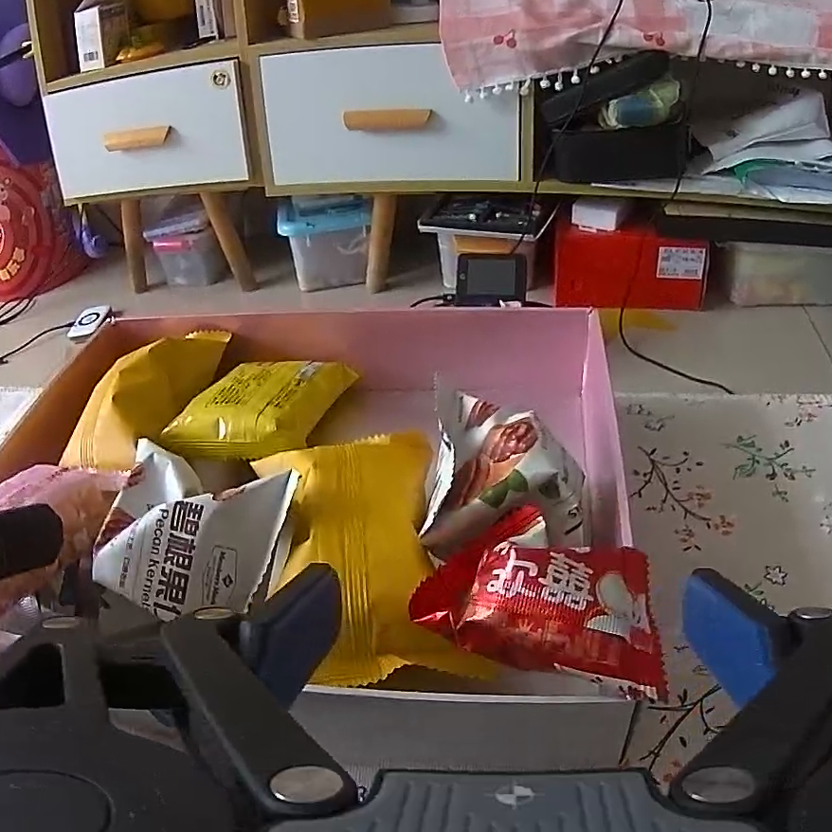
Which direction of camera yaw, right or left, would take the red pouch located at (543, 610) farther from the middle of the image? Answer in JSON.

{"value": "left"}

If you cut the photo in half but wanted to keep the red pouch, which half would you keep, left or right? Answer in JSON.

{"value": "right"}

